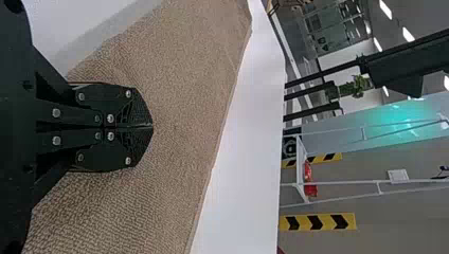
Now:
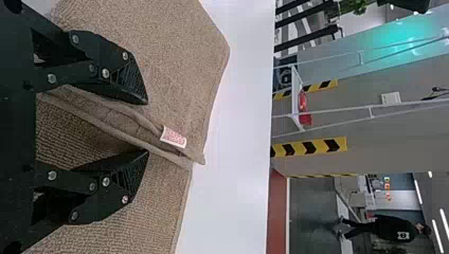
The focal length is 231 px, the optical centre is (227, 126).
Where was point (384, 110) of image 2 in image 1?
[393, 187]
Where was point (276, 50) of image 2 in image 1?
[282, 120]
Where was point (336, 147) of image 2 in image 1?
[344, 224]
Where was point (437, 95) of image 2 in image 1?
[446, 175]
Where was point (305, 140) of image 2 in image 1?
[311, 213]
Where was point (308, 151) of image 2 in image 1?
[314, 227]
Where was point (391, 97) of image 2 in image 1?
[398, 174]
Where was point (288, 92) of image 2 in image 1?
[292, 162]
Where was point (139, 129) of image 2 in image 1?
moved
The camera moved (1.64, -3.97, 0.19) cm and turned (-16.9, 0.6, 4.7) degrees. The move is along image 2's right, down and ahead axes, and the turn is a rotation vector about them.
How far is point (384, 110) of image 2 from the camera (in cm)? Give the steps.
Match in image 1: (393, 187)
Lens distortion: small
Without the rotation = (393, 187) rotated by (16.9, -0.6, -4.7) degrees = (387, 104)
Shift in y = 104 − 110 = -6 px, too small to triangulate
Depth by eye ≈ 184.6 cm
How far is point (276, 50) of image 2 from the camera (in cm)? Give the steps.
Match in image 1: (282, 120)
Lens distortion: small
Without the rotation = (282, 120) rotated by (16.9, -0.6, -4.7) degrees = (279, 45)
Shift in y = 45 − 50 = -5 px, too small to triangulate
Depth by eye ≈ 213.1 cm
